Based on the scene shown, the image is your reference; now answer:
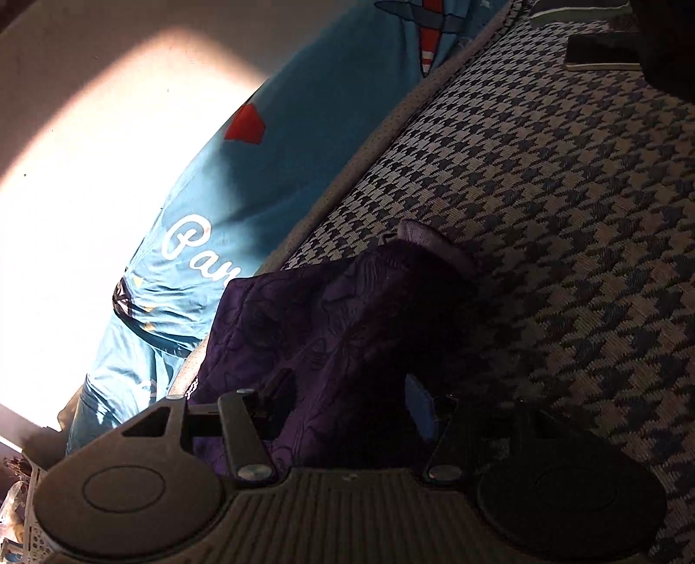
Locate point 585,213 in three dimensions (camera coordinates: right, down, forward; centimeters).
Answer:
(14.5, -5.4, 15.5)

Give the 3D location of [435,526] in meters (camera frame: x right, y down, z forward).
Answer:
(0.014, 0.038, 0.043)

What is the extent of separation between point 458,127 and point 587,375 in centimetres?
26.2

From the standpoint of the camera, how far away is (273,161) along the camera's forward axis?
38.9 centimetres

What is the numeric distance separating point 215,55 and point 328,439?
1.724 ft

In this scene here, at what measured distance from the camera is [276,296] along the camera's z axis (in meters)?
0.269

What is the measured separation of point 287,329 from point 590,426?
21.2 centimetres

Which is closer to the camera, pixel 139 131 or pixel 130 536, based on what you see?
pixel 130 536

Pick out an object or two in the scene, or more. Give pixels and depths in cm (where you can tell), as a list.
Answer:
- garment (330,313): 22.5 cm
- cover (543,217): 17.8 cm
- white basket (26,534)

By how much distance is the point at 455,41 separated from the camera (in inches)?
13.33

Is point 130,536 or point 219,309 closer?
point 130,536

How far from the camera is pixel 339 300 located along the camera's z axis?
0.734ft

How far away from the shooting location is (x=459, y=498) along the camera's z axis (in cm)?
4.9

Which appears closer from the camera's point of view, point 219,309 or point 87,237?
point 219,309

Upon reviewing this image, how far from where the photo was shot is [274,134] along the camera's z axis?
1.238 ft

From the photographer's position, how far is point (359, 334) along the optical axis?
19.1 centimetres

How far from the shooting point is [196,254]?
419 mm

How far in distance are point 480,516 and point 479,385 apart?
5.19 inches
